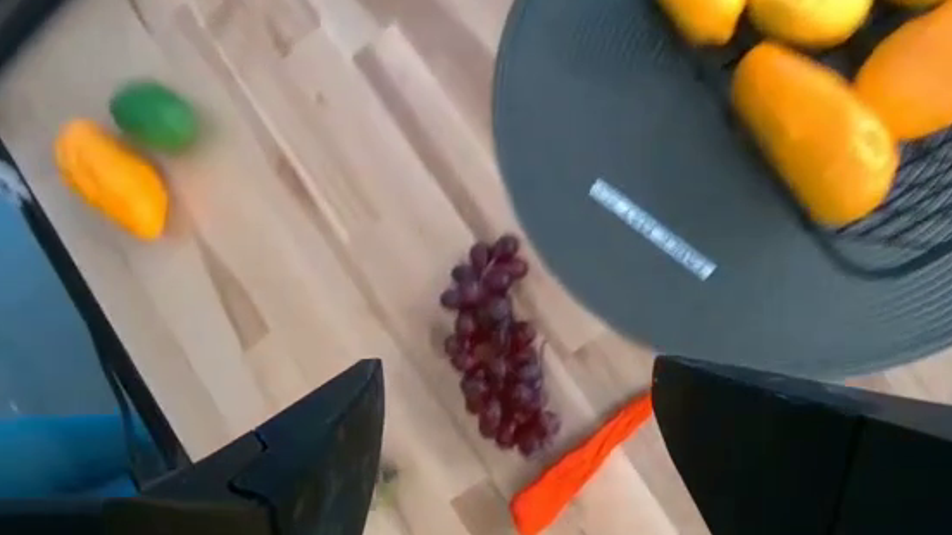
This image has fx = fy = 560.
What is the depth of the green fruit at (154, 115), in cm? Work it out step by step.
Actual span ≈ 4.9 cm
Endpoints: (138, 142), (171, 90)
Span in the image = √((171 - 138)² + (142 - 90)²) = 62 px
Distance from the camera = focal length × actual span / span in the image = 560 × 4.9 / 62 = 44.3 cm
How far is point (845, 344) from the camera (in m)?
0.355
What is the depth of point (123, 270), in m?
0.490
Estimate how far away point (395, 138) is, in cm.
42.3
